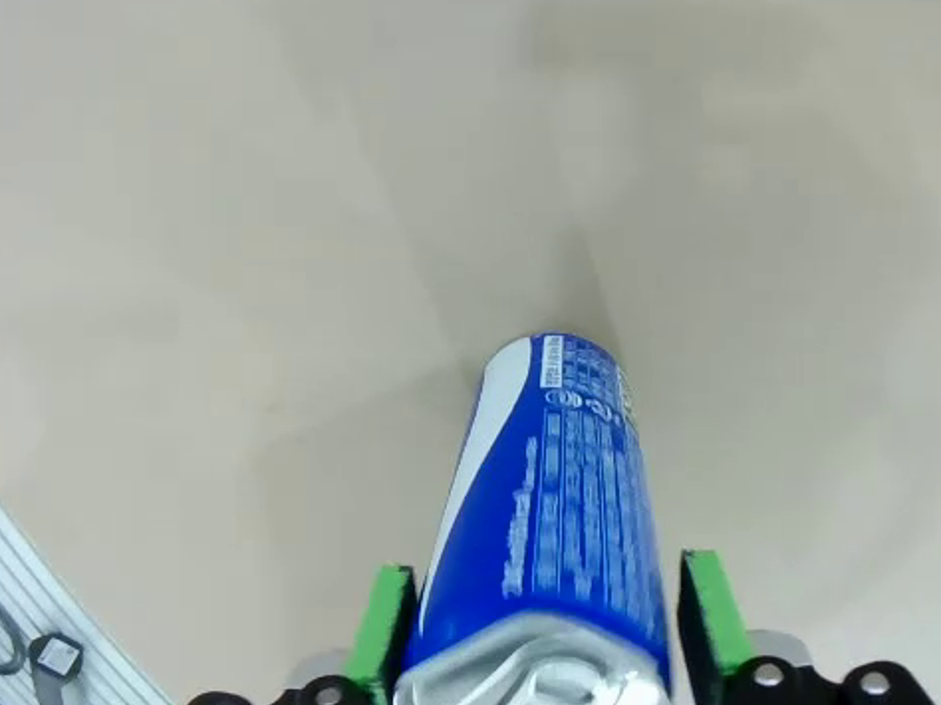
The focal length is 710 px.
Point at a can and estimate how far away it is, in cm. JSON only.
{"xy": [533, 690], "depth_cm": 10.6}
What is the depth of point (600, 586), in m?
0.113
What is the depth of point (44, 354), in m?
0.259
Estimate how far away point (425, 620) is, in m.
0.115
